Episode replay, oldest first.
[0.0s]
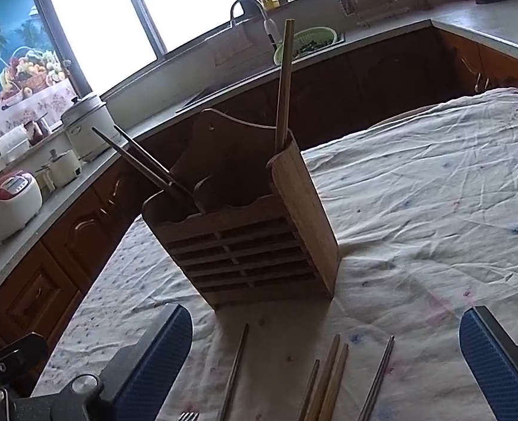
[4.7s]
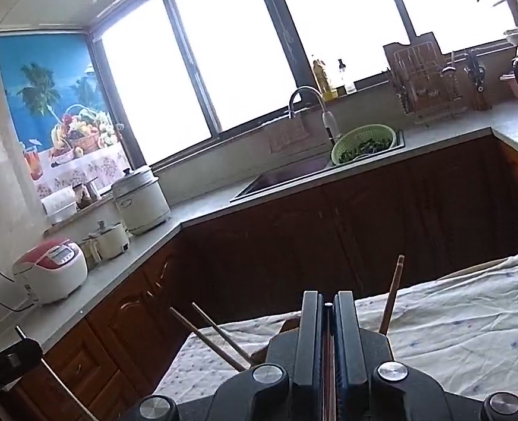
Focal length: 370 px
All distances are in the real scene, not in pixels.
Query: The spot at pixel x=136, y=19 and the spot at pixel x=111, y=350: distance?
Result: around 2137 millimeters
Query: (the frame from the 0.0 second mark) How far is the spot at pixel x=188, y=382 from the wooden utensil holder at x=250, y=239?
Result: around 150 millimeters
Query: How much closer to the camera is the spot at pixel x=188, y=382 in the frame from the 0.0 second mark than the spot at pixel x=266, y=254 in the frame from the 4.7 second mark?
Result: 1318 millimeters
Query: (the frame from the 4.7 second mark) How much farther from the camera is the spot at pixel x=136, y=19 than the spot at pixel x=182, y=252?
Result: around 546 millimeters
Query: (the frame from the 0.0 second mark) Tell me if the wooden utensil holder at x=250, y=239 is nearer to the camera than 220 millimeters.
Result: no
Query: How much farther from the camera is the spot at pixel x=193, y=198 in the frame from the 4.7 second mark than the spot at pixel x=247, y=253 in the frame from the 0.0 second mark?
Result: 1938 millimeters
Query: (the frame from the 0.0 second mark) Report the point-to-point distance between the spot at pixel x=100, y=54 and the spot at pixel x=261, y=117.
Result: around 1532 millimeters
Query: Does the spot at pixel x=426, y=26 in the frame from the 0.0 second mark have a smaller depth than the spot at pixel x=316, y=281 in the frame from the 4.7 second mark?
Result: yes
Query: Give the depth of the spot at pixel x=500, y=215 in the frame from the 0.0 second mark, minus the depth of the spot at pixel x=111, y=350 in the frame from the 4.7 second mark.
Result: -892 millimeters
